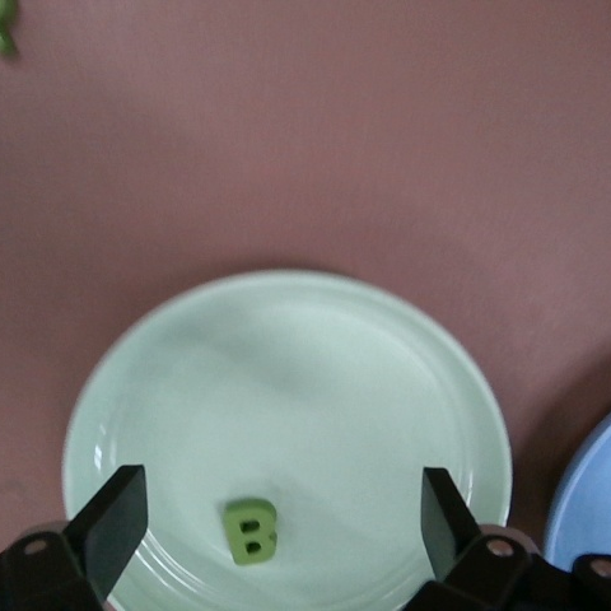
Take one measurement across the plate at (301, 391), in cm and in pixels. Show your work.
Physical size ≈ 18.9 cm
Edges: (66, 441), (507, 441)
Size in the image = 507 - 66 = 441 px
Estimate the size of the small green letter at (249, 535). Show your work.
Physical size ≈ 3.1 cm
Edges: (249, 499), (249, 563)
Size in the image = 563 - 499 = 64 px
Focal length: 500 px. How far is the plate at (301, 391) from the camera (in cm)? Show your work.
Depth = focal length · physical size / size in the image = 500 · 18.9 / 441 = 21.4 cm
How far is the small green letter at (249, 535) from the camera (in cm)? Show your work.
Depth = focal length · physical size / size in the image = 500 · 3.1 / 64 = 24.2 cm
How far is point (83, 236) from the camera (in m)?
0.221
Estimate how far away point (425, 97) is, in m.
0.213
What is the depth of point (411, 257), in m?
0.226
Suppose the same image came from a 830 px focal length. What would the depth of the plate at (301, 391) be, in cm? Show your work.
Depth = focal length · physical size / size in the image = 830 · 18.9 / 441 = 35.6 cm
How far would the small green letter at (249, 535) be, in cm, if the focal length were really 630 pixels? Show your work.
Depth = focal length · physical size / size in the image = 630 · 3.1 / 64 = 30.5 cm
